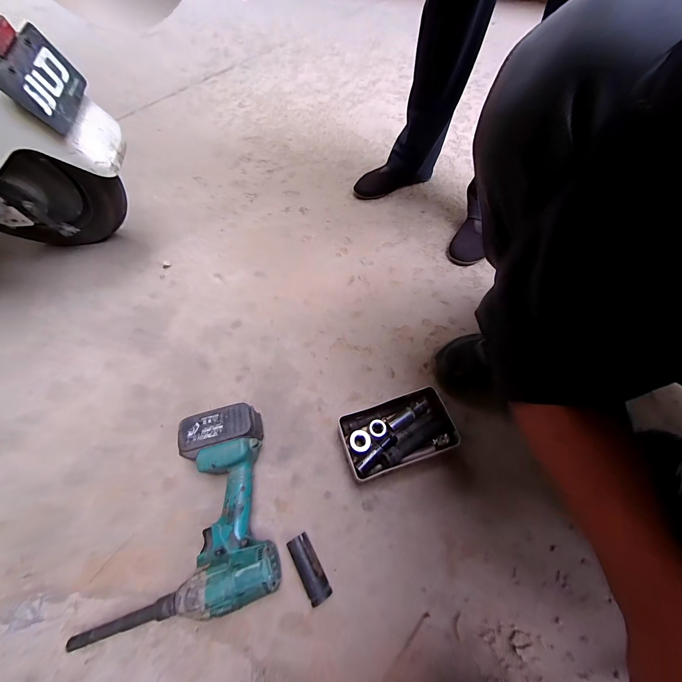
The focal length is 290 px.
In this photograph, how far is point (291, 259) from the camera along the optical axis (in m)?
0.693

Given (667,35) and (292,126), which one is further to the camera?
(292,126)

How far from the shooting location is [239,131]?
3.389ft

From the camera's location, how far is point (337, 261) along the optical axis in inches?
27.40

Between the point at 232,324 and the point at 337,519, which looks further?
the point at 232,324

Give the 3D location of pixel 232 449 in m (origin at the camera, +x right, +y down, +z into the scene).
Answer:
(-0.154, 0.154, 0.409)

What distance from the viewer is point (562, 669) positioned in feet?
1.064

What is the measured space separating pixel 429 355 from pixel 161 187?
0.897 m

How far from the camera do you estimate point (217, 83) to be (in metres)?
1.252

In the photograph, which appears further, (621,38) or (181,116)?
(181,116)

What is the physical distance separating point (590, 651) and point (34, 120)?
40.91 inches

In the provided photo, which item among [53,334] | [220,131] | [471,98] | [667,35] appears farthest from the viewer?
[471,98]

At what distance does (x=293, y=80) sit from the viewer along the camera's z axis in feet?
4.152

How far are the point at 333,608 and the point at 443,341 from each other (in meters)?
0.446

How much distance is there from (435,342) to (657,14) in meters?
0.446

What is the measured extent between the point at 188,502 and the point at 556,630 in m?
0.503

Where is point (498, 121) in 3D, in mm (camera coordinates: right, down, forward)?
(120, -168, 221)

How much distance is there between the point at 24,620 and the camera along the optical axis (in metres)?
0.362

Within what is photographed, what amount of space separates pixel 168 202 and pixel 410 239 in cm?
68.2

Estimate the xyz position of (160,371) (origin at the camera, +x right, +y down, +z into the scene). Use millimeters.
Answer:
(-340, 57, 544)

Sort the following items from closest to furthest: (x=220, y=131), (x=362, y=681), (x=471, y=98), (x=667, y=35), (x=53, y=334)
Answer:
1. (x=667, y=35)
2. (x=362, y=681)
3. (x=53, y=334)
4. (x=220, y=131)
5. (x=471, y=98)

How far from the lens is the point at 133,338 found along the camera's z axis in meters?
0.578

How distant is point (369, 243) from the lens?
28.47 inches
